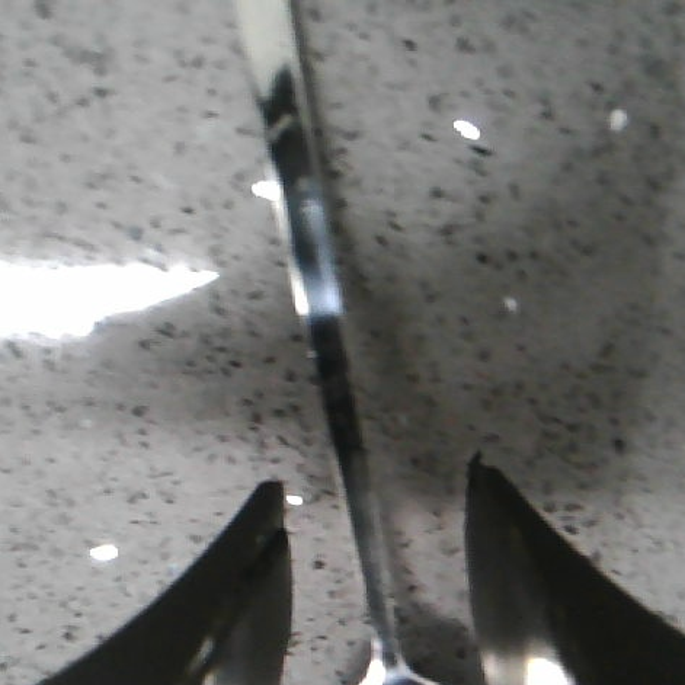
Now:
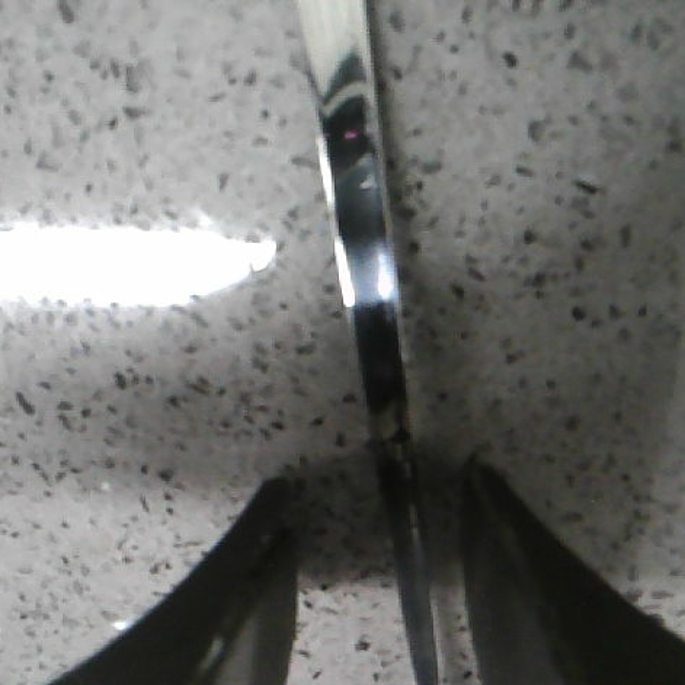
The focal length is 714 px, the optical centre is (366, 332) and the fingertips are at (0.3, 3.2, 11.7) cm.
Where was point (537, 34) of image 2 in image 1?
[429, 23]
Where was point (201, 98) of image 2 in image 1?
[158, 79]
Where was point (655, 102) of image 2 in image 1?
[528, 78]
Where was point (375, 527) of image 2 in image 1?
[323, 454]
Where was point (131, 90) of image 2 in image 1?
[98, 74]
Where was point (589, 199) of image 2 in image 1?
[482, 160]
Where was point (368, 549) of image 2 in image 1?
[318, 474]
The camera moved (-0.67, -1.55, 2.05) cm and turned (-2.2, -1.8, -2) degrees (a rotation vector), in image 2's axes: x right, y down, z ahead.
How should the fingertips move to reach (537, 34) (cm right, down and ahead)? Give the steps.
Same point in image 1: (429, 23)
Lens distortion: small
Corrected for the turn = (429, 23) rotated by (2.2, 1.8, 2) degrees = (464, -8)
Disparity in x = 464 - 537 = -73 px
Pixels from centre = 464 - 366 = 98 px
Depth = (focal length * move right - pixels from centre * move ahead) / disparity = (714 * (-0.67) - 98 * 2.05) / (-73) = (-478.38 - 200.9) / (-73) = -679.28 / (-73) = 9.3 cm
Right of the camera = (x - centre x) * depth / focal length = (537 - 366) * 9.3 / 714 = 2.2 cm
Down from the camera = (y - centre y) * depth / focal length = (34 - 332) * 9.3 / 714 = -3.9 cm
From the fingertips = (right, down, depth) - fingertips = (2.2, -3.9, 9.3) - (0.3, 3.2, 11.7) = (1.9, -7.1, -2.4) cm
Between the fingers? no
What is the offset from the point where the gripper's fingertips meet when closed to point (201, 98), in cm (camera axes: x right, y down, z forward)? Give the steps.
Same point in image 1: (158, 79)
Lens distortion: small
Corrected for the turn = (158, 79) rotated by (2.2, 1.8, 2) degrees = (189, 43)
Disparity in y = 43 - 98 = -55 px
Pixels from centre = 43 - 332 = -289 px
Depth = (focal length * move down - pixels from centre * move ahead) / disparity = (714 * (-1.55) - (-289) * 2.05) / (-55) = (-1106.7 - (-592.45)) / (-55) = -514.25 / (-55) = 9.3 cm
Right of the camera = (x - centre x) * depth / focal length = (201 - 366) * 9.3 / 714 = -2.1 cm
Down from the camera = (y - centre y) * depth / focal length = (98 - 332) * 9.3 / 714 = -3.0 cm
From the fingertips = (right, down, depth) - fingertips = (-2.1, -3.0, 9.3) - (0.3, 3.2, 11.7) = (-2.4, -6.2, -2.4) cm
Between the fingers? no
